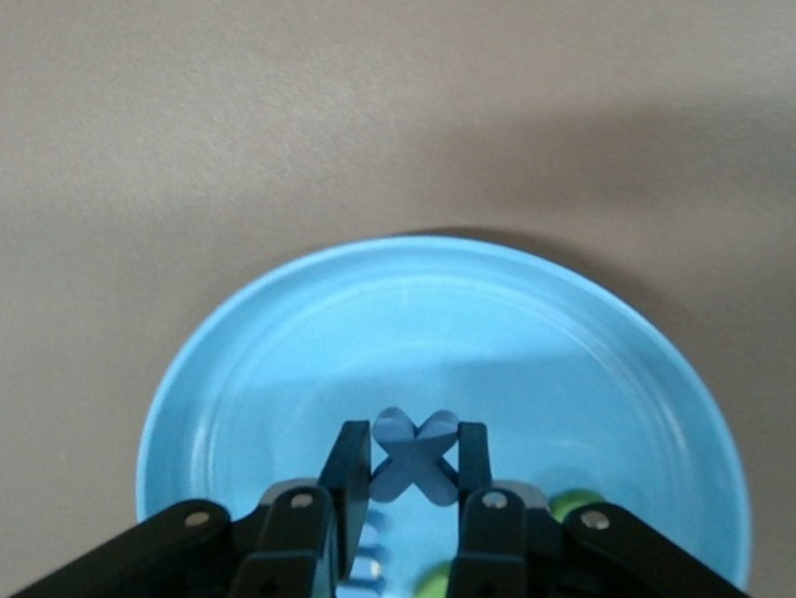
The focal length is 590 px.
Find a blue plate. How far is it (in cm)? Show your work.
Position in the image: (482, 332)
Edges: (171, 364), (726, 426)
Size in the image = √((726 - 171)² + (426 - 364)²) = 558 px
Physical size ≈ 17.1 cm
Distance = focal length × physical size / size in the image = 590 × 17.1 / 558 = 18.1 cm
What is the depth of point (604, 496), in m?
0.204
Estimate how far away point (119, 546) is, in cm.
10.2
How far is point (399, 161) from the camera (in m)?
0.194
